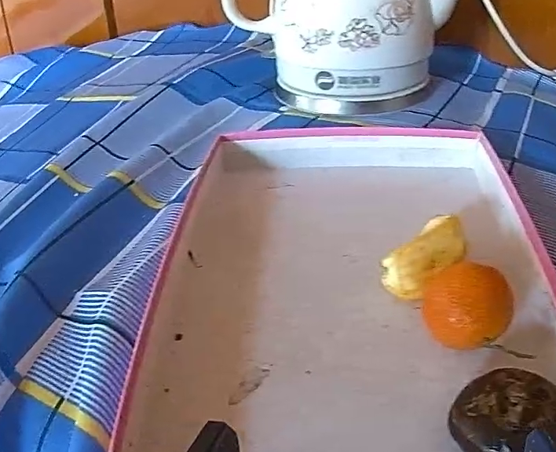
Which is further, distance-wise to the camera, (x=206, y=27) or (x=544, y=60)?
(x=206, y=27)

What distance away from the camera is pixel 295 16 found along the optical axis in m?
0.388

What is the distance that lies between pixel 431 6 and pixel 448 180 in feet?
0.598

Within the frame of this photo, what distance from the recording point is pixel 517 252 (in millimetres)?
234

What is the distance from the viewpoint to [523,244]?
0.746ft

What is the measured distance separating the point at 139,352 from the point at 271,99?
0.320 m

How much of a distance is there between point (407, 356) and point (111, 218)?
0.209 m

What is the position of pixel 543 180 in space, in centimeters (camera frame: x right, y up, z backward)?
(19.0, 3.8, -31.2)

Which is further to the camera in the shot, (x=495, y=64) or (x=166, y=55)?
(x=166, y=55)

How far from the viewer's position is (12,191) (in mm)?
390

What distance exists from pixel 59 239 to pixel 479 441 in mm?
256

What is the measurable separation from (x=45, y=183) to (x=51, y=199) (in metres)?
0.022

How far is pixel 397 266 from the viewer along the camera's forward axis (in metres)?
0.217

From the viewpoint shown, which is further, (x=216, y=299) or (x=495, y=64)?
(x=495, y=64)

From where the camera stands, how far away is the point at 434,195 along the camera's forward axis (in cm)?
29.9

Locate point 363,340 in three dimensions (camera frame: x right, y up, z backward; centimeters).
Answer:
(3.8, -5.2, -21.3)

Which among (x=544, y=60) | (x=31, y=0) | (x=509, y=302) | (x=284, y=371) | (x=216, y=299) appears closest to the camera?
(x=509, y=302)

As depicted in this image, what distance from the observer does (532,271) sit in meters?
0.213

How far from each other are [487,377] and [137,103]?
0.395m

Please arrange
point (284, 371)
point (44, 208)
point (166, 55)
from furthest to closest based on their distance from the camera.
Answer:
1. point (166, 55)
2. point (44, 208)
3. point (284, 371)

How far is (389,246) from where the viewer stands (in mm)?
263

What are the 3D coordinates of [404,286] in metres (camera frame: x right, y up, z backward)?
(0.059, -0.028, -0.219)

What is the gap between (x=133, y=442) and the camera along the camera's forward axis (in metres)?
0.167
